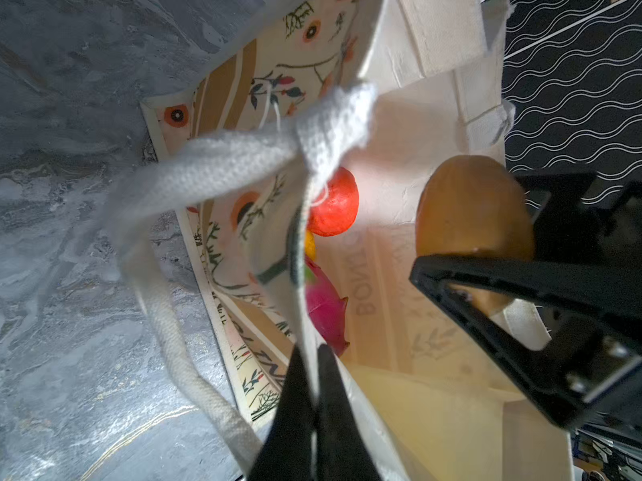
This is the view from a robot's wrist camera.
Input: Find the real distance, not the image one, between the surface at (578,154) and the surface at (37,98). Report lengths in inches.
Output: 36.3 inches
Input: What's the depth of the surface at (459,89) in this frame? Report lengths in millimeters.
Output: 190 millimeters
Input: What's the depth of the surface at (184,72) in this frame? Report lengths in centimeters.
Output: 32.1 centimeters
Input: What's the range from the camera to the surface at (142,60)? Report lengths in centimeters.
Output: 29.3 centimeters
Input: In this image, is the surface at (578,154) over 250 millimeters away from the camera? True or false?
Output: true
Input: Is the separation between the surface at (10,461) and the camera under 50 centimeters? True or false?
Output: true
